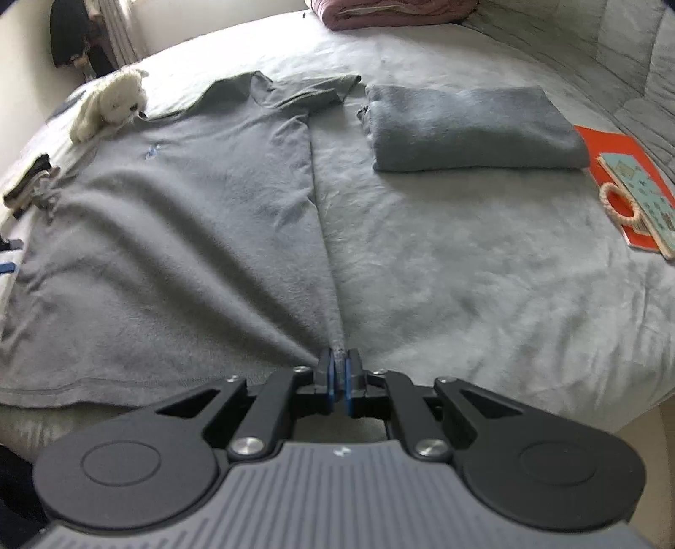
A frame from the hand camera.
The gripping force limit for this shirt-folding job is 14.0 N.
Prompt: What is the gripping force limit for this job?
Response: 14.0 N

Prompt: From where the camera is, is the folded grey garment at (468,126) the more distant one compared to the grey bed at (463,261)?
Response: Yes.

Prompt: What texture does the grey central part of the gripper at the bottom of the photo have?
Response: It has a ribbed surface with parallel ridges.

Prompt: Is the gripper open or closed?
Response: The gripper is closed, with its two tips together at the edge of the grey shirt.

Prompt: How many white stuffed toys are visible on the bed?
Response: One

